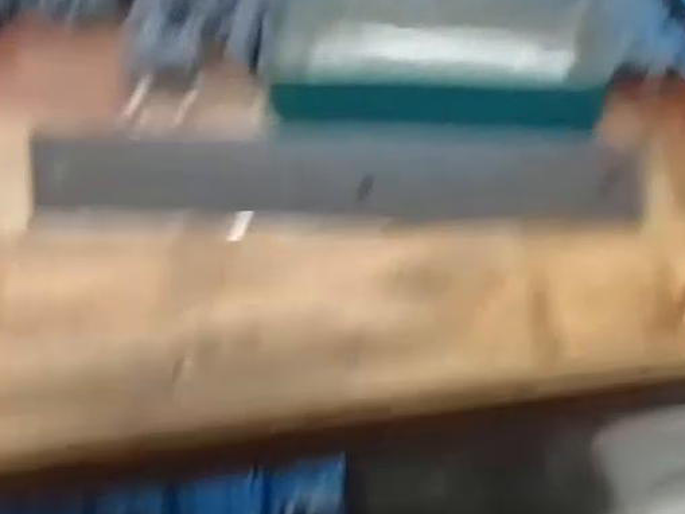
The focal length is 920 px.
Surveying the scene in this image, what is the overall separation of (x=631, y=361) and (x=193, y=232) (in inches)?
7.09

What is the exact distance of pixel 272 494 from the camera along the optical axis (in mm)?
1049

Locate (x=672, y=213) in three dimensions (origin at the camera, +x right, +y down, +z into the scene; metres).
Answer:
(0.142, -0.019, 0.394)

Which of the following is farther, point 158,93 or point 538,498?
point 538,498

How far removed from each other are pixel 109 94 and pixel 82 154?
0.159ft

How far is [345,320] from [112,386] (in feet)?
0.292

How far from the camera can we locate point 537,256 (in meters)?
0.370

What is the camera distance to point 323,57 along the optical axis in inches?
17.13

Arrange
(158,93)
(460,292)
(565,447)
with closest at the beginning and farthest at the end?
(460,292) < (158,93) < (565,447)

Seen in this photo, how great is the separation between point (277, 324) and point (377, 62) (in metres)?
0.157

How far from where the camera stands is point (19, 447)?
1.056ft

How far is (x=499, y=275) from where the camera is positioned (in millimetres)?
366

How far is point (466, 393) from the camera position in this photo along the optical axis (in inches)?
13.60

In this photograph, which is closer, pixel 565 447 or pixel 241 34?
pixel 241 34

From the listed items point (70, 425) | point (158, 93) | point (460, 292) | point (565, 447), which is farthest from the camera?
point (565, 447)

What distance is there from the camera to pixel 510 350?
348mm

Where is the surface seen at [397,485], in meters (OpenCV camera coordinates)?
(0.067, 0.278, 1.119)

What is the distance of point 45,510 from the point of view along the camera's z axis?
0.998 metres

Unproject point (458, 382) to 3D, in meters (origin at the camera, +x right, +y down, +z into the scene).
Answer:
(0.044, 0.047, 0.345)

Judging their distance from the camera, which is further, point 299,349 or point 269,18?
point 269,18

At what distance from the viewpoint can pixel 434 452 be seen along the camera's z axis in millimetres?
1121

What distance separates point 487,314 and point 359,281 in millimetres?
51

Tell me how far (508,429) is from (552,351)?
794 millimetres
